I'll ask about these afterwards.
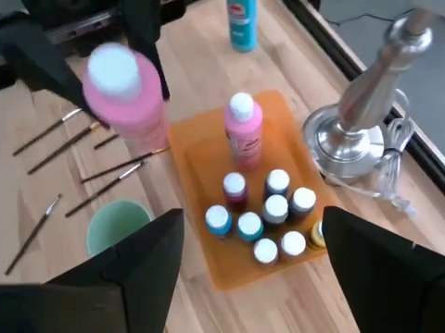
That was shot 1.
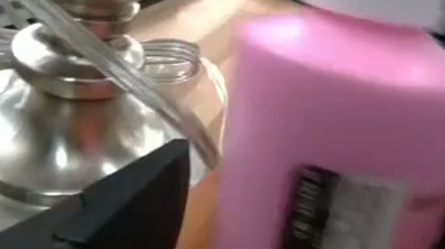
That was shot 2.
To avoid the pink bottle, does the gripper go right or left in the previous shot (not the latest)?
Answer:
Right.
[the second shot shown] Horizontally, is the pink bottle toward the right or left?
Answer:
Right.
